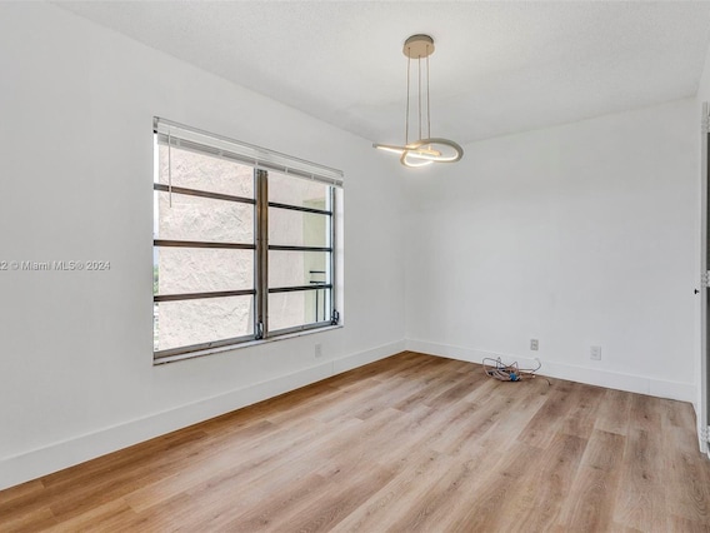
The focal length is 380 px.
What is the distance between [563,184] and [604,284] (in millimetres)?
1060

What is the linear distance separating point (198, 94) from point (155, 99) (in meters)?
0.33

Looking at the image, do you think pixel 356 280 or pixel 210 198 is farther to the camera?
pixel 356 280

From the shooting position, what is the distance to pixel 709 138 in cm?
243

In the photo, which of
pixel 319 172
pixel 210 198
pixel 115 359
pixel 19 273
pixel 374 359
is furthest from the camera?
pixel 374 359

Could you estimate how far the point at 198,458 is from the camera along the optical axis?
90.4 inches

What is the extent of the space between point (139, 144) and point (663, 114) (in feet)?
14.0

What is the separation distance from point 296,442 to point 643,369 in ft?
10.4

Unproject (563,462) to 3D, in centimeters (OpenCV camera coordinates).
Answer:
(125, 118, 231)

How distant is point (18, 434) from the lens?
2001 millimetres

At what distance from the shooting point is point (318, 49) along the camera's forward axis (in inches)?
100.0

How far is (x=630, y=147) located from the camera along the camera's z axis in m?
3.53

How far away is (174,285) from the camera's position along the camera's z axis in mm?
2748

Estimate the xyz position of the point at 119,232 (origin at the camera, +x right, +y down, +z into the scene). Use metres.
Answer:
(-1.50, -0.22, 2.40)

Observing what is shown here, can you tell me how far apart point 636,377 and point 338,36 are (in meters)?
3.80

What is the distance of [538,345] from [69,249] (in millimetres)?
4136

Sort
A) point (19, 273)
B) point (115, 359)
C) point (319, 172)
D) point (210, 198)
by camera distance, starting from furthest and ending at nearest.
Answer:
point (319, 172), point (210, 198), point (115, 359), point (19, 273)

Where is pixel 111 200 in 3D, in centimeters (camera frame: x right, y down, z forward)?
(-152, -41, 236)

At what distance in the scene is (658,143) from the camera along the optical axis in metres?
3.41

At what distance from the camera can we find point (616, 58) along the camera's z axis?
2.64 metres

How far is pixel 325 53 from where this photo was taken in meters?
2.58

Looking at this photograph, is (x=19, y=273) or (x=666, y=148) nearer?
(x=19, y=273)
